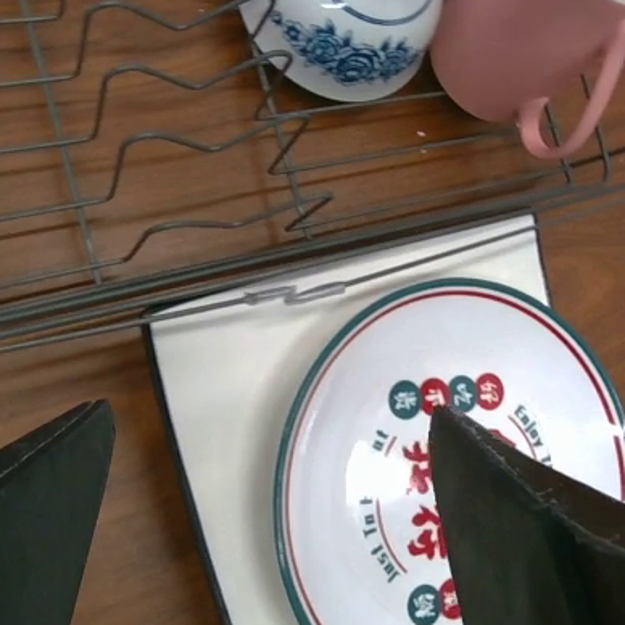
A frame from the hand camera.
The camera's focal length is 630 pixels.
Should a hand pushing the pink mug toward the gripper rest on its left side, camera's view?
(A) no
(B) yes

A

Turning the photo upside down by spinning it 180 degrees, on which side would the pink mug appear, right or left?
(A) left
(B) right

A

